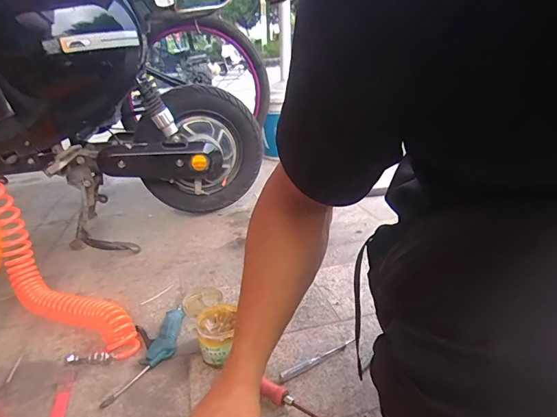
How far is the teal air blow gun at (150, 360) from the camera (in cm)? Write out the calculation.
Edges: (179, 306), (105, 407)
Real span ~ 22.7 cm
Span in pixels = sqrt((179 - 105)**2 + (407 - 306)**2) = 125 px
Focal length ~ 390 px
Depth = focal length * real span / span in pixels = 390 * 22.7 / 125 = 70.8 cm
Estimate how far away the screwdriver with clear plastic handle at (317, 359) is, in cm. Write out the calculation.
Edges: (278, 380), (354, 340)
Real span ~ 14.6 cm
Span in pixels = sqrt((354 - 278)**2 + (380 - 340)**2) = 86 px
Depth = focal length * real span / span in pixels = 390 * 14.6 / 86 = 66.2 cm
